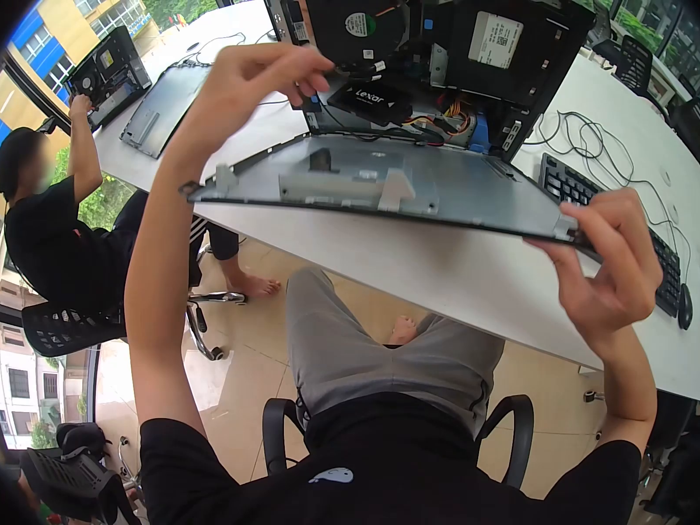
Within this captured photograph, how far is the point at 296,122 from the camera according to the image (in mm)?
443

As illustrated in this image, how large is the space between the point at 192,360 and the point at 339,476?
116.9cm

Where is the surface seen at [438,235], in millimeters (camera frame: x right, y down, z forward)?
(111, -34, 325)

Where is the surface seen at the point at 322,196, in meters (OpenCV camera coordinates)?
(-0.016, -0.036, 0.144)

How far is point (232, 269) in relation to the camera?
1001 mm

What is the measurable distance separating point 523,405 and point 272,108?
77.5cm

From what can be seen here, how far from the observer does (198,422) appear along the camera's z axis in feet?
0.732

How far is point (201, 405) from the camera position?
1.004 m

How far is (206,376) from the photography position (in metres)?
1.055

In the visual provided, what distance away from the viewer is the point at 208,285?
108.3cm

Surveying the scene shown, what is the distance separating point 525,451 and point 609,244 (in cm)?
52.7

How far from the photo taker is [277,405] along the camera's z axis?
493 mm

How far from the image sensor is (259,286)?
1.081 meters

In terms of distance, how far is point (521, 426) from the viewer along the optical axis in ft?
1.271

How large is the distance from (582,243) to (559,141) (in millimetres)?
392

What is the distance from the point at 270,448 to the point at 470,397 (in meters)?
0.415

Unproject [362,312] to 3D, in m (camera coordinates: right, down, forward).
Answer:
(0.044, 0.185, 0.979)

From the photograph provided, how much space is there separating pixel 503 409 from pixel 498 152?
1.806ft
